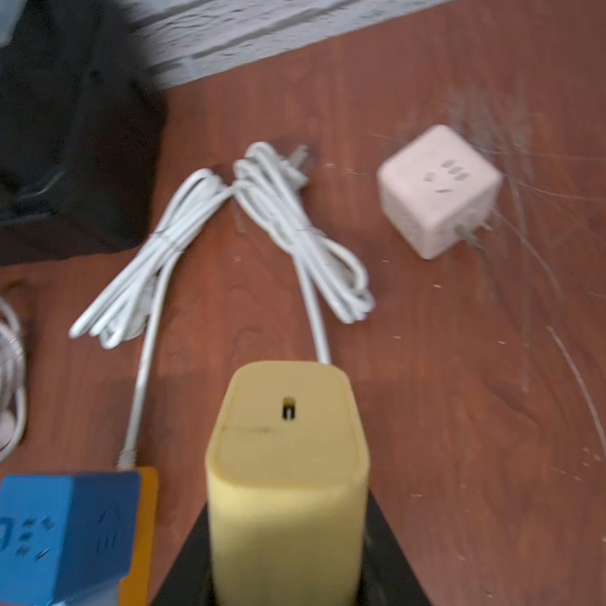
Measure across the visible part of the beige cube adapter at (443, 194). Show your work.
Actual span ≈ 7.6 cm
Edge pixels: (406, 144), (472, 232)
Span in pixels = √((472 − 406)² + (232 − 144)²) = 110 px
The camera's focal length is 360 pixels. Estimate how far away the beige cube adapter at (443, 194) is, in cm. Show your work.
Depth = focal length × actual span / span in pixels = 360 × 7.6 / 110 = 24.9 cm
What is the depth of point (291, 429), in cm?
6.6
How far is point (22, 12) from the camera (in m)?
0.261
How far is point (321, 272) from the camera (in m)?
0.271
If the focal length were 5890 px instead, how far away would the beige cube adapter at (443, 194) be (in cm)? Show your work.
Depth = focal length × actual span / span in pixels = 5890 × 7.6 / 110 = 406.9 cm
